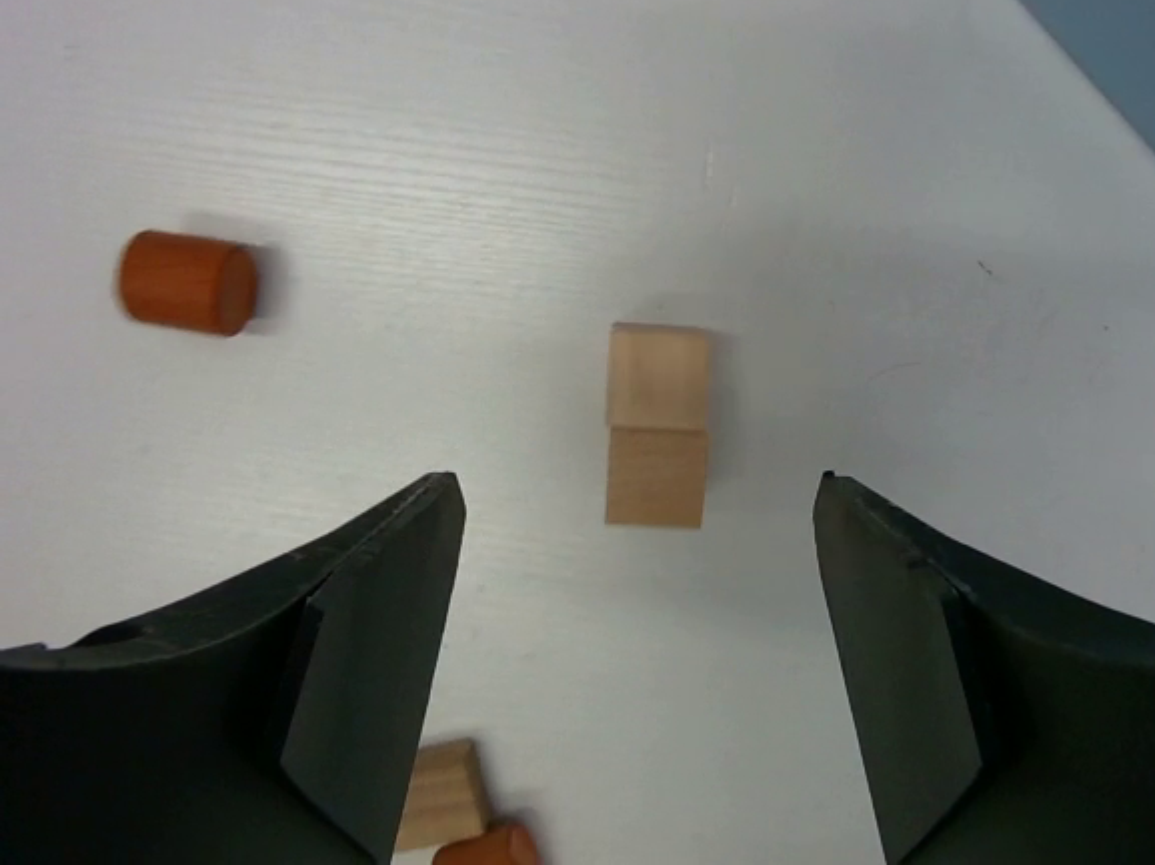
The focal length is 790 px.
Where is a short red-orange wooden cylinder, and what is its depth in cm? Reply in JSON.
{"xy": [187, 281], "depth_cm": 22.8}
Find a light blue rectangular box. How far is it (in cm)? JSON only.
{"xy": [1151, 45], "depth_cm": 21.9}
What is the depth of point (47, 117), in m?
0.246
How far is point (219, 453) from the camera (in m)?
0.263
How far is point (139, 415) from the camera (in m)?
0.261
